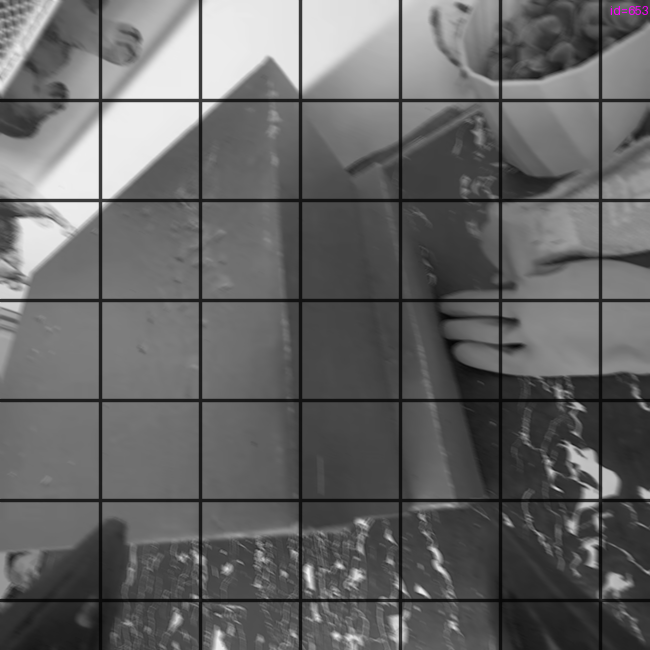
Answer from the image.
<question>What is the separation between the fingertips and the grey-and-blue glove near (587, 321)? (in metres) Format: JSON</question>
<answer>{"result_m": 0.277}</answer>
